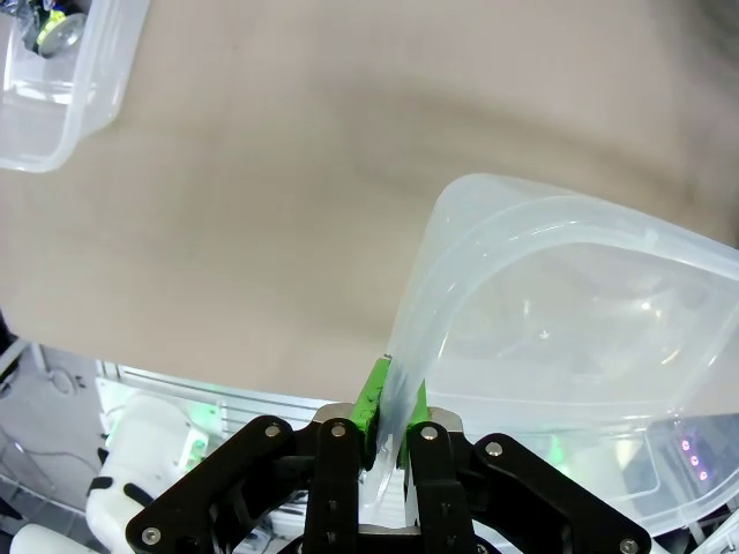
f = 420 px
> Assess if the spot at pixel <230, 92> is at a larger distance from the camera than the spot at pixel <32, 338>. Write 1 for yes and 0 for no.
0
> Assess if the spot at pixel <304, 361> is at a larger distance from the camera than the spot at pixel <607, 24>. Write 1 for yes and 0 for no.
1
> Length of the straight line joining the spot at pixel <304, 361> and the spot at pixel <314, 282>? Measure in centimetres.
9.1 cm.
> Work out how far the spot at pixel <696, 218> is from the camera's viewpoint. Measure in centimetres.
33.9 cm.
